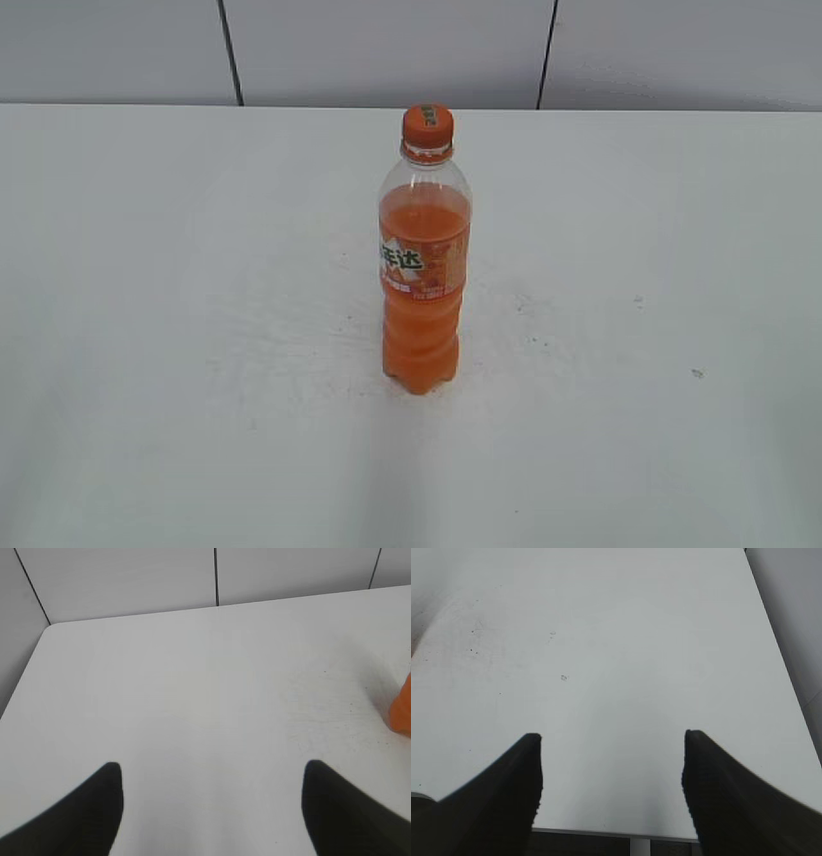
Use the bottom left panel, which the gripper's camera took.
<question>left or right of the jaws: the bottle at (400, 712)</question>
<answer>For the bottle at (400, 712), it's right.</answer>
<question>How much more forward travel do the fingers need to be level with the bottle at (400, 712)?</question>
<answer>Something like 0.308 meters.</answer>
